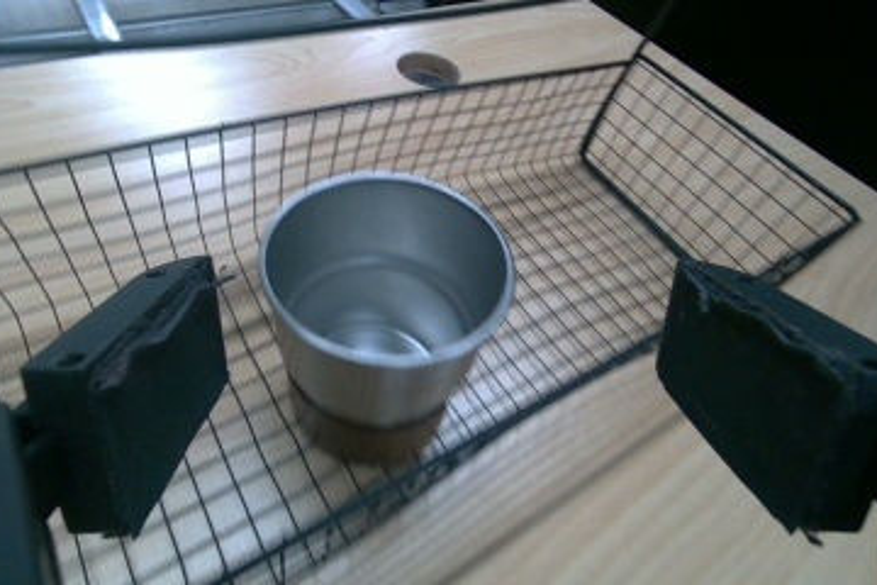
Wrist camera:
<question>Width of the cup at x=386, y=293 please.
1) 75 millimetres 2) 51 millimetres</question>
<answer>1</answer>
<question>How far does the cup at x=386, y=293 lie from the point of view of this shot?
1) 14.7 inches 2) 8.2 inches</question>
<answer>2</answer>
